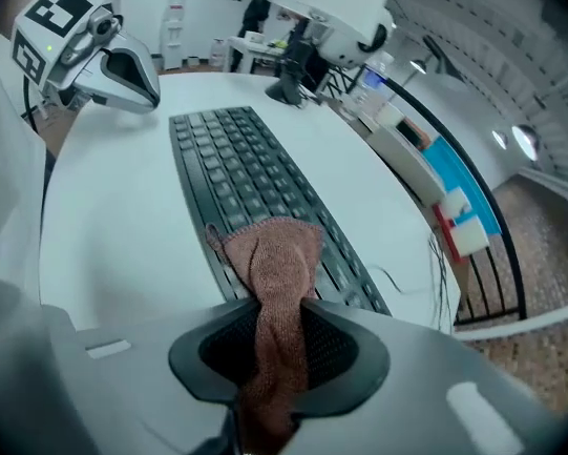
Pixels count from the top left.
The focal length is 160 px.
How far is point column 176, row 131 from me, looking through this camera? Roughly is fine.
approximately 15cm
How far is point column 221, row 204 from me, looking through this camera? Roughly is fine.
approximately 13cm
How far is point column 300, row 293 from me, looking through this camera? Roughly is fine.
approximately 10cm
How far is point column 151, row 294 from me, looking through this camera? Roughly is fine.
approximately 10cm
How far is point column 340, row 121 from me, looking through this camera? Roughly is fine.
approximately 36cm
